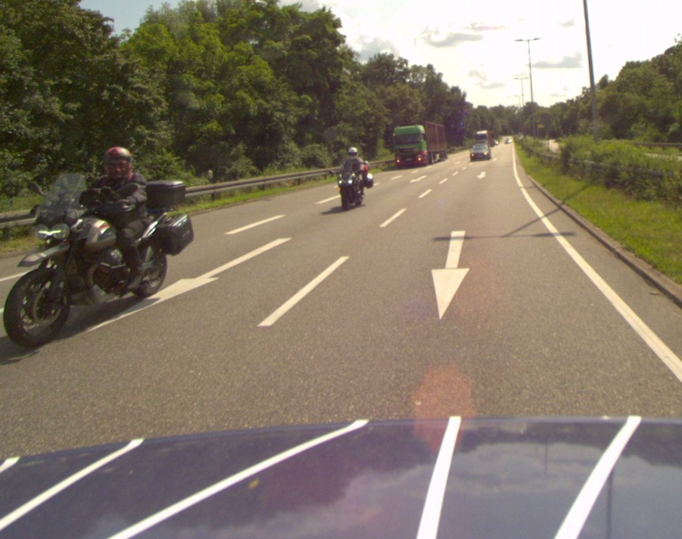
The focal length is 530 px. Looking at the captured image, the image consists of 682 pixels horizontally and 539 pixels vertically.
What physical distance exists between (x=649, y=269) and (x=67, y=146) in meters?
17.8

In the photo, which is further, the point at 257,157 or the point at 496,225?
the point at 257,157

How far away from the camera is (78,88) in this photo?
1962 cm

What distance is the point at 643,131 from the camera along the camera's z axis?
56.3m

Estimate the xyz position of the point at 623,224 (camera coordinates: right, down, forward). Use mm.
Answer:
(4767, -653, 8286)

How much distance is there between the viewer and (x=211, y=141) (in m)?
31.5

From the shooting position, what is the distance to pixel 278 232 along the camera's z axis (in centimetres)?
1222

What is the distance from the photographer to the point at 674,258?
19.5ft

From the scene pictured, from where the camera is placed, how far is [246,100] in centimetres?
2848

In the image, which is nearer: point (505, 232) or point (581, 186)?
point (505, 232)

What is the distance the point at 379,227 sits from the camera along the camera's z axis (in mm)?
11547

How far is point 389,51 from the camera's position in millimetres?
68258

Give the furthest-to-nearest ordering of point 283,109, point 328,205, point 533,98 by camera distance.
point 533,98 > point 283,109 > point 328,205

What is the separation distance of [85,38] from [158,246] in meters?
15.7

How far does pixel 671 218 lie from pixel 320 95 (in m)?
35.4

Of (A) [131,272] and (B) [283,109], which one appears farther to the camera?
(B) [283,109]

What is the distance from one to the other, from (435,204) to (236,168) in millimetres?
16789

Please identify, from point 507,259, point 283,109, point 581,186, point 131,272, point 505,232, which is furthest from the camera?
point 283,109

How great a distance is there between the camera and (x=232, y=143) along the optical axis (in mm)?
31914

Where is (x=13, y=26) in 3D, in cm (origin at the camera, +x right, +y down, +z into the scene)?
(-895, -684, 1597)

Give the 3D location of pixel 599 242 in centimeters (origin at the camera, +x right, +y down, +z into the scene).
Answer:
(399, -34, 770)

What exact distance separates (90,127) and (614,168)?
1803cm

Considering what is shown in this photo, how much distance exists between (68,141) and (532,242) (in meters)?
15.9
